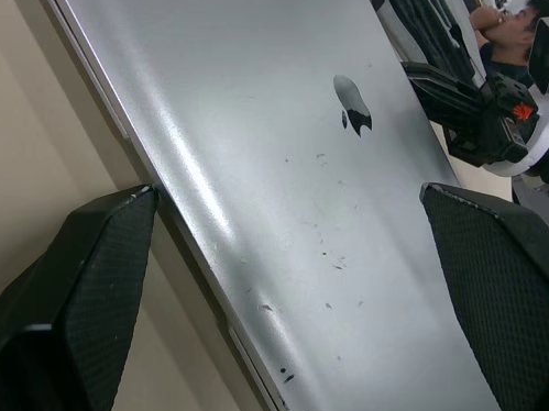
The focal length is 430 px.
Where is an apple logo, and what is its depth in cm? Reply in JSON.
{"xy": [348, 91], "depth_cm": 17.4}
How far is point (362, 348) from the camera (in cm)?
12.4
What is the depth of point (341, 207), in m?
0.14
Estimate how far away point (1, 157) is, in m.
0.09
